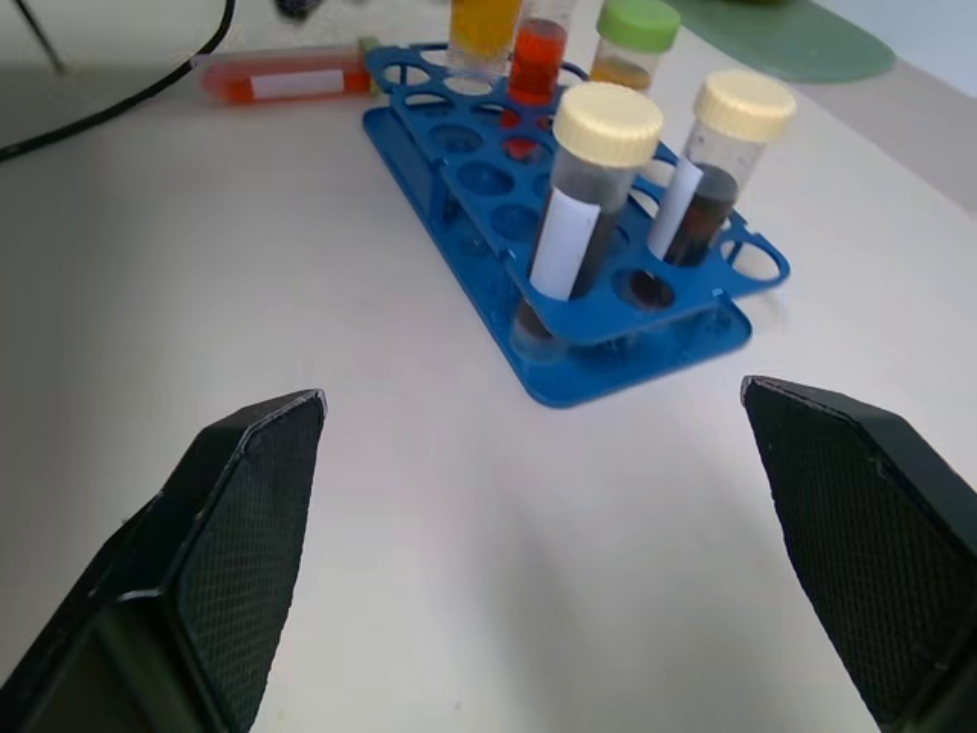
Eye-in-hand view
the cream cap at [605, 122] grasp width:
32 mm.
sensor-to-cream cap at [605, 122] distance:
185 mm.
